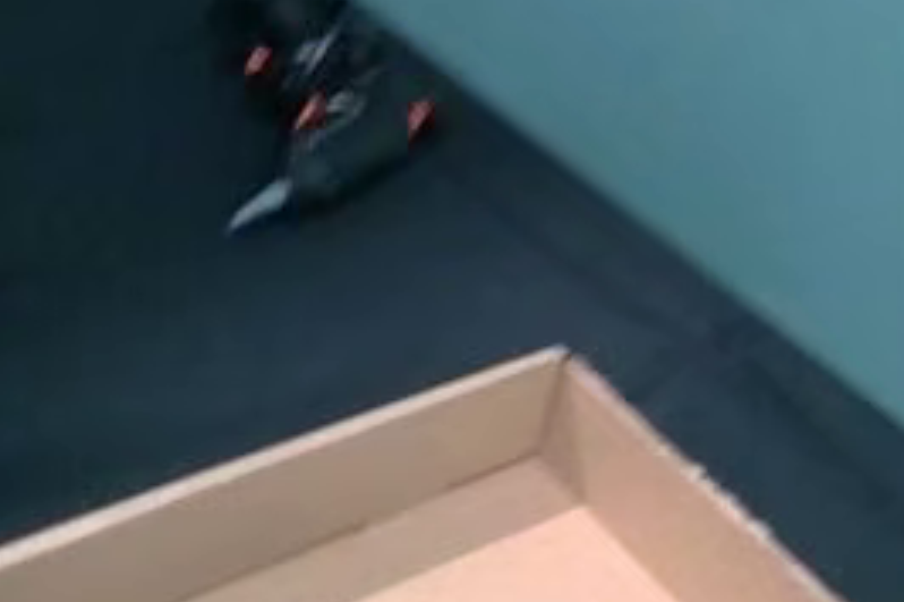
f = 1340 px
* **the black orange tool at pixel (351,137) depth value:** 0.507 m.
